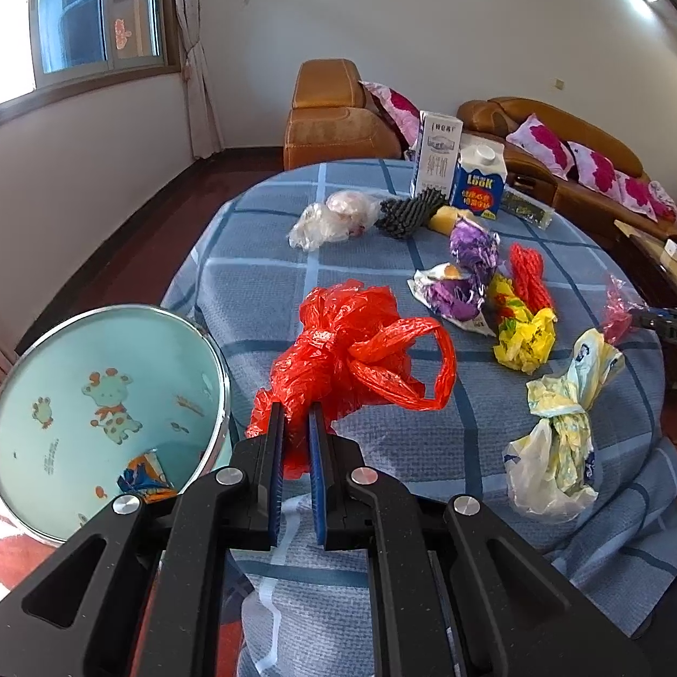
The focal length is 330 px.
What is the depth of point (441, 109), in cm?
200.5
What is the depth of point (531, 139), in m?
1.530
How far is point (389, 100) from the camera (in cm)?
118.0
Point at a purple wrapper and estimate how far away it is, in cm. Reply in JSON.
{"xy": [462, 289], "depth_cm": 22.3}
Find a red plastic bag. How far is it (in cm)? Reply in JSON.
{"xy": [349, 354], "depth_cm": 12.8}
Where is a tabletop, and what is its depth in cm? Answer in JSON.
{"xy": [402, 446], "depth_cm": 16.6}
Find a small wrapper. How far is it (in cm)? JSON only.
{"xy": [146, 481], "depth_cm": 38.1}
